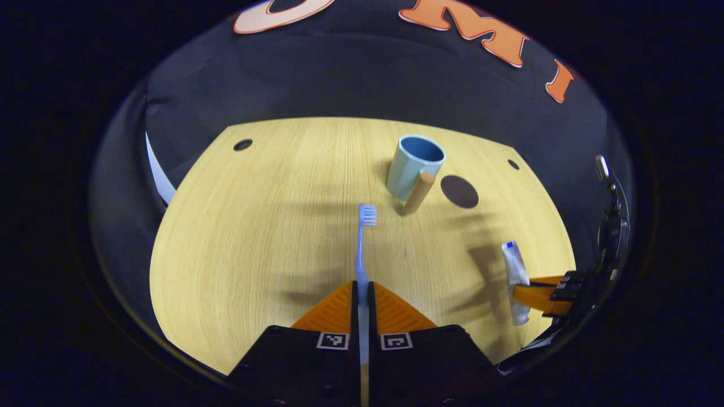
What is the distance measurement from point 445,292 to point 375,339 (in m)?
0.216

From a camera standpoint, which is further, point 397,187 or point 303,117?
point 303,117

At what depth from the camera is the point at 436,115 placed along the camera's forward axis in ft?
1.606

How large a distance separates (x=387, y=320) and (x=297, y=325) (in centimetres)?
5.0

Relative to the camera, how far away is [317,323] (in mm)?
77

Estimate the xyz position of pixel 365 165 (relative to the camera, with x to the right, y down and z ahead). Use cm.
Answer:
(0.9, -9.6, 36.2)

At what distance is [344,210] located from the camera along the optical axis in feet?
0.964

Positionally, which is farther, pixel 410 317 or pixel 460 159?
pixel 460 159

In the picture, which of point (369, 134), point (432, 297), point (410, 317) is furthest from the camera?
point (369, 134)

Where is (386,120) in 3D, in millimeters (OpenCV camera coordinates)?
(81, -312, 512)

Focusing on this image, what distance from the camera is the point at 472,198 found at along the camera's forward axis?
1.104 ft

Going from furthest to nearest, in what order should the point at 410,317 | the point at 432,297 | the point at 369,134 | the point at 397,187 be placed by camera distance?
1. the point at 369,134
2. the point at 397,187
3. the point at 432,297
4. the point at 410,317

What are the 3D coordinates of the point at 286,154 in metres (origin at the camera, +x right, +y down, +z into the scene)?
(-0.169, -0.133, 0.369)

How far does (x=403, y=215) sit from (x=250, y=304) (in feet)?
0.960

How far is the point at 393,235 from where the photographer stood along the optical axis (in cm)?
27.6

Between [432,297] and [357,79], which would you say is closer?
[432,297]

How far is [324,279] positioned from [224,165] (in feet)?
1.258

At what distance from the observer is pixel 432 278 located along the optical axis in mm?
238

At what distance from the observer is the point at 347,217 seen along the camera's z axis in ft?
0.939

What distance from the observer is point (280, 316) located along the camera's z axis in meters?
0.185

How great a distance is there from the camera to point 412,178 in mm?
272

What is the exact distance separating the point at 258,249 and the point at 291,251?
0.056 metres

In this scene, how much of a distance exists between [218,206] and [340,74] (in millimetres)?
484
